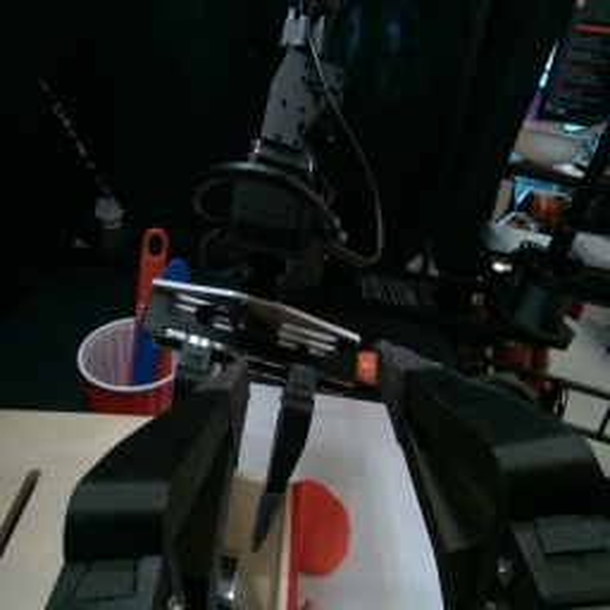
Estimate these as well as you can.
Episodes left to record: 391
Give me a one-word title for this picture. Robotics
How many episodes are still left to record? 391 episodes
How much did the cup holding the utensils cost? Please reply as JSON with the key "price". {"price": "can't tell from the photo"}
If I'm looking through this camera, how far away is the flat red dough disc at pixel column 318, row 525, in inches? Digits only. 12.9
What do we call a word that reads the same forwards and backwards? A word that reads the same in both directions is called a palindrome.
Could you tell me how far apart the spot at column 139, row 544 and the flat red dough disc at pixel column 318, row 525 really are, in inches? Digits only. 11.2
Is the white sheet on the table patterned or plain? Plain, no visible pattern
